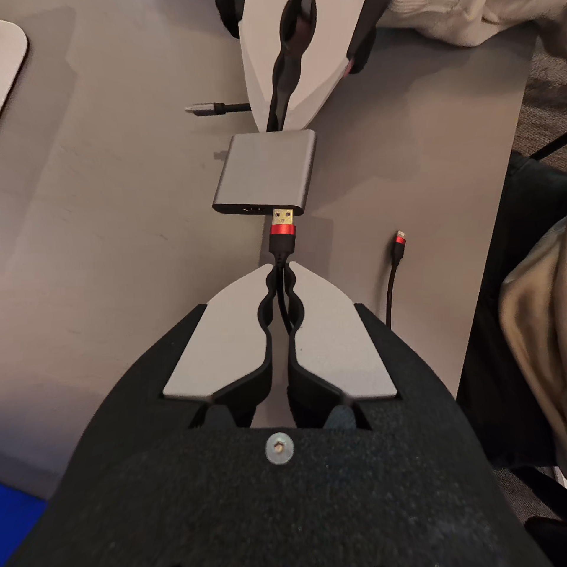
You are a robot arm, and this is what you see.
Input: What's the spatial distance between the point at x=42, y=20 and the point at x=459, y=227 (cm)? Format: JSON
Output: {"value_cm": 47.0}
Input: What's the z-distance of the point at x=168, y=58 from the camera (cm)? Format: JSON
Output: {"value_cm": 24.0}
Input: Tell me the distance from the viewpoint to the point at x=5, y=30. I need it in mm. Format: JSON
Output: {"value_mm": 247}
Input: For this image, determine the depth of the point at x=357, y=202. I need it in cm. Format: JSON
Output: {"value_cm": 21.5}
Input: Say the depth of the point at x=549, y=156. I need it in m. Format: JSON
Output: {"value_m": 0.939}
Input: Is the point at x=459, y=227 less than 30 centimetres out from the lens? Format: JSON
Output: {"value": true}
